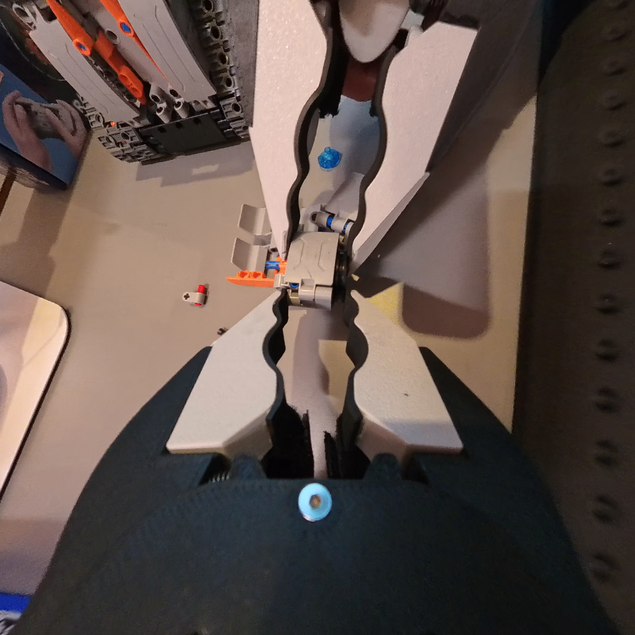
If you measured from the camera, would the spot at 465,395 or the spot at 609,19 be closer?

the spot at 465,395

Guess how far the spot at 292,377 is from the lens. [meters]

0.174m

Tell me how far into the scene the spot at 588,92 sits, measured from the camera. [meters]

0.141m

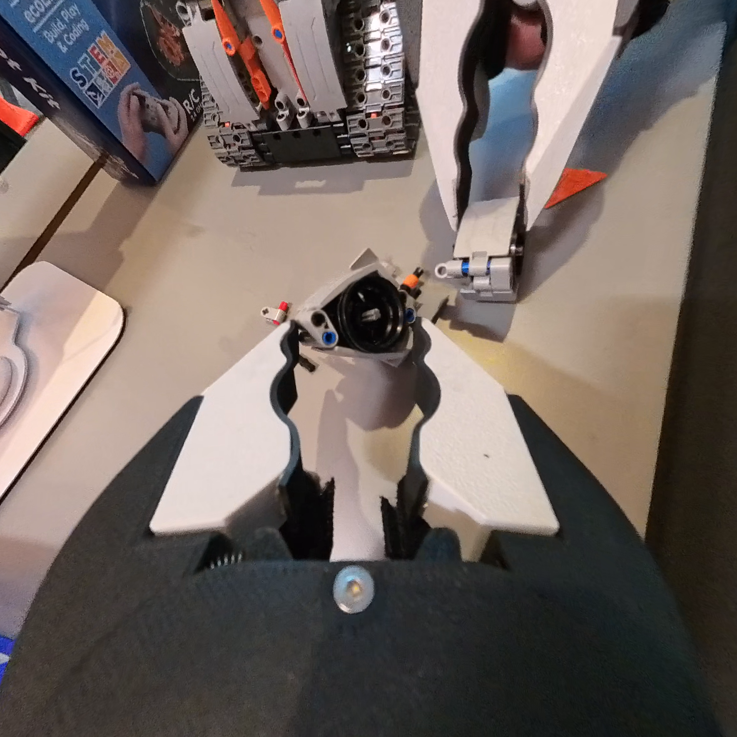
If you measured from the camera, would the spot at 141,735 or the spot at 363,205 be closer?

the spot at 141,735

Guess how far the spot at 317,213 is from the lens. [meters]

0.243m

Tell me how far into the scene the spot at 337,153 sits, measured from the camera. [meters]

0.237m

